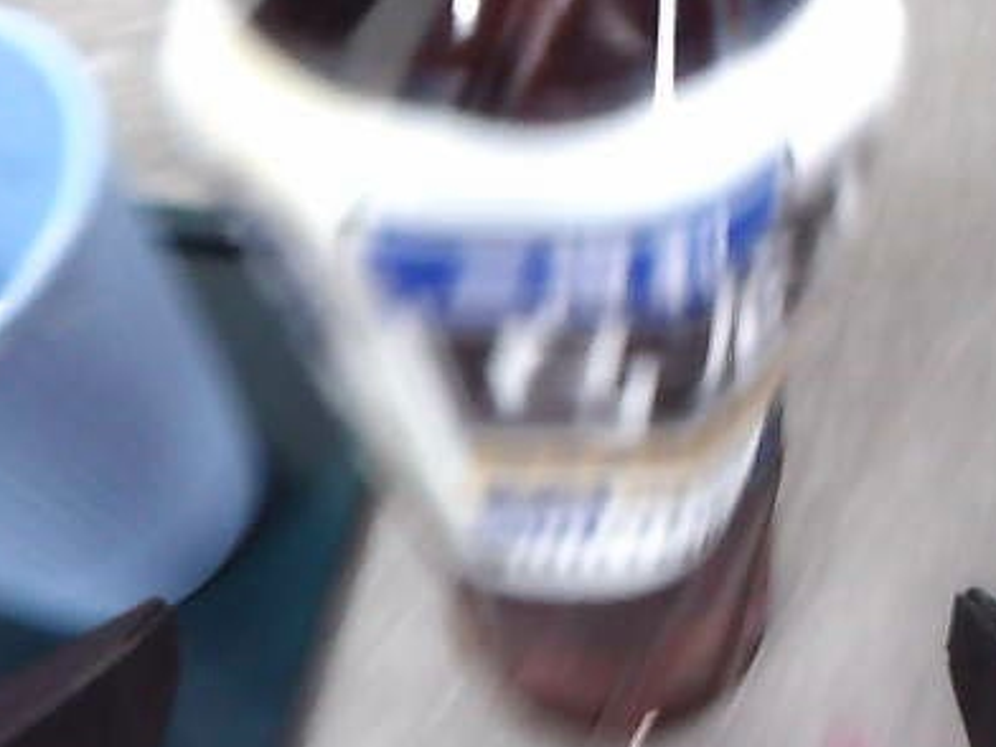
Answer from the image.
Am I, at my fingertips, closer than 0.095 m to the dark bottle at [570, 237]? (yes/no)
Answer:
Yes.
